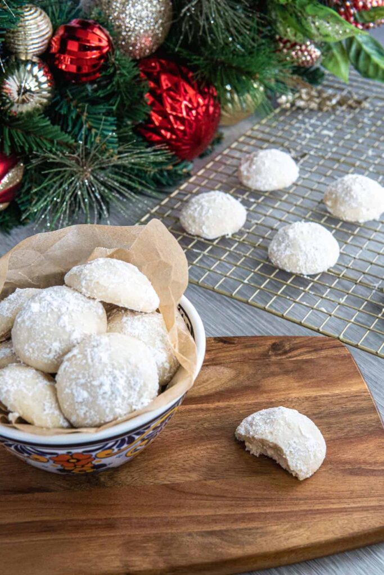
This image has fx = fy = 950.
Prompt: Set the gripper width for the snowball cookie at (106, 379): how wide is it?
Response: about 4.1 cm

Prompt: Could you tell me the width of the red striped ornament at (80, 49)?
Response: about 4.3 cm

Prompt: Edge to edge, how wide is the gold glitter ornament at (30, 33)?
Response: about 3.5 cm

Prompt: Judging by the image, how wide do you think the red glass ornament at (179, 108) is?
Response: about 6.5 cm

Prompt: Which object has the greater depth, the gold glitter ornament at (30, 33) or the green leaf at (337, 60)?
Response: the green leaf

